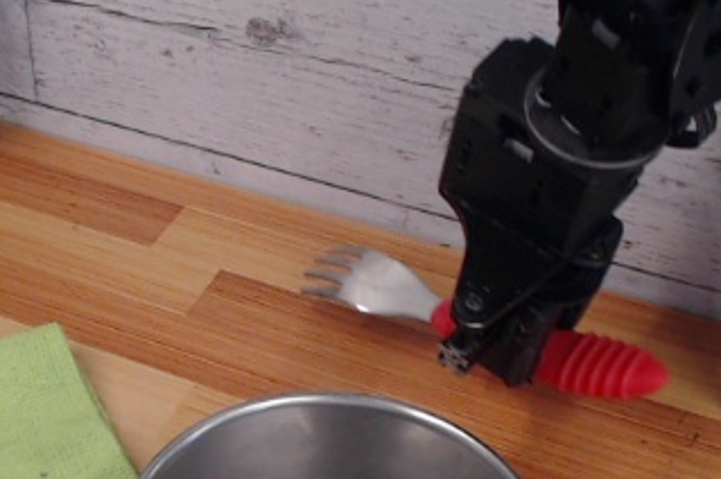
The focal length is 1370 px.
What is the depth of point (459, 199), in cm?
41.8
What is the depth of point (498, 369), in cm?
45.9
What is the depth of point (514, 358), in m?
0.435
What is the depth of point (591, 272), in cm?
44.3
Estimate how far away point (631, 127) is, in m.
0.363
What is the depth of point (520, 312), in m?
0.417
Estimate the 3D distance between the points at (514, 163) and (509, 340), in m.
0.060
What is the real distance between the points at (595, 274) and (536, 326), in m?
0.040
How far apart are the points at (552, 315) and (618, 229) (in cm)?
3.9
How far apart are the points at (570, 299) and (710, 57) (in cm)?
12.5
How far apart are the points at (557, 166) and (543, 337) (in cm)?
6.7
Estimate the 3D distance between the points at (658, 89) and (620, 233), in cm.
8.5
